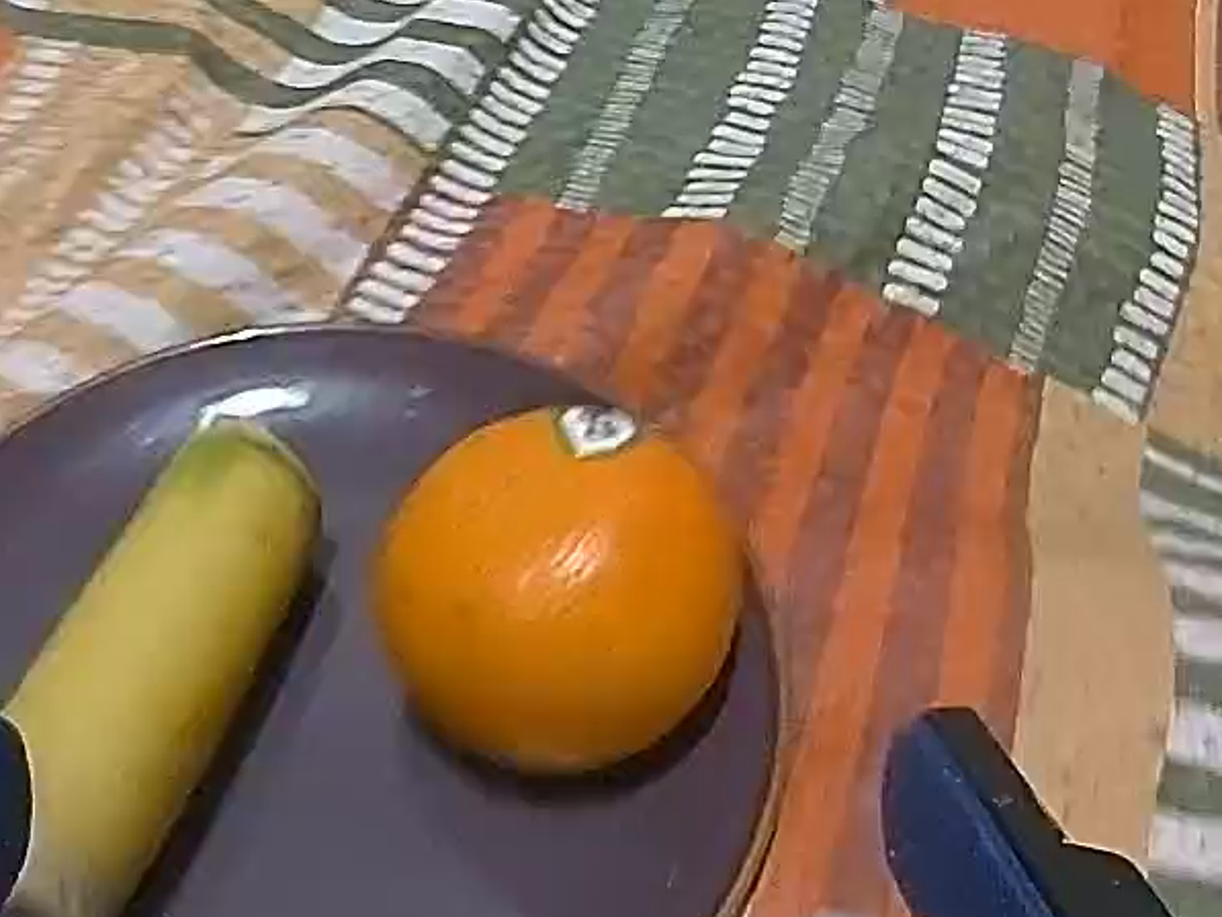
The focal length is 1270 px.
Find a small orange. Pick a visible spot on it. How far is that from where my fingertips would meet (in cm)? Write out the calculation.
Where the fingertips would meet: pixel (460, 752), depth: about 12.9 cm
Small orange: pixel (559, 584), depth: about 20.9 cm
Forward = object depth - fingertip depth = 20.9 - 12.9 = 8.0 cm
Right of the fingertips: about 1.7 cm
Down from the fingertips: about -0.7 cm
Distance = sqrt(forward^2 + right^2 + down^2) = sqrt(8.0^2 + 1.7^2 + (-0.7)^2) = 8.2 cm
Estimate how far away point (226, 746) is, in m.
0.236
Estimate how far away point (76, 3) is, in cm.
40.3
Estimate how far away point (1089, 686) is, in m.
0.231
